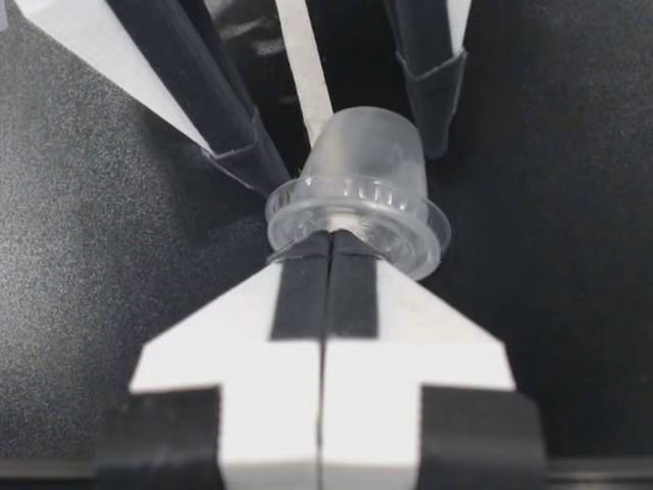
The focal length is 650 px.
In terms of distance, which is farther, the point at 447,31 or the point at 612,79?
the point at 612,79

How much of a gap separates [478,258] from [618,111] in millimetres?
56

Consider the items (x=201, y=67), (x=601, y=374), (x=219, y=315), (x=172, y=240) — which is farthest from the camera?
(x=172, y=240)

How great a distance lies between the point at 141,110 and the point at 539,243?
0.13 meters

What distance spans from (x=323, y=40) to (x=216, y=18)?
0.122 feet

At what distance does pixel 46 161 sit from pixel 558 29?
166 millimetres

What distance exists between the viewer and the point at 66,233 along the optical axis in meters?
0.21

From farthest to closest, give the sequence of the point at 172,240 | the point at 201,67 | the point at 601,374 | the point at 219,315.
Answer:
the point at 172,240 → the point at 601,374 → the point at 201,67 → the point at 219,315

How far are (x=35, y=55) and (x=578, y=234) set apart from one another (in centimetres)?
18.6

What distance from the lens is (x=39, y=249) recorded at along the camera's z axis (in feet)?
0.70

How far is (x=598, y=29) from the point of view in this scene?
184 millimetres

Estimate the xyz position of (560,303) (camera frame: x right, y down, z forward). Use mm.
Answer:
(64, 13, 176)

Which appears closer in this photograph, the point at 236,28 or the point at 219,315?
the point at 219,315

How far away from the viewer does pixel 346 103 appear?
19.6 cm

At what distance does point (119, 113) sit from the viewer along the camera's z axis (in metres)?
0.21

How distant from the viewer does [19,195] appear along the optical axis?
0.22 m

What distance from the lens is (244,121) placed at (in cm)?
14.2

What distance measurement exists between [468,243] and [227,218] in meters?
0.07

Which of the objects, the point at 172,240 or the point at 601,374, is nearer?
the point at 601,374

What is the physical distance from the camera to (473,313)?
180mm

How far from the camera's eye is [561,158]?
7.13 inches

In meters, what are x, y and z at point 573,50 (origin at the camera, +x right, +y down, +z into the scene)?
(0.071, -0.058, 0.184)

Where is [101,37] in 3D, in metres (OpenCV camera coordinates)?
(-0.038, -0.037, 0.111)
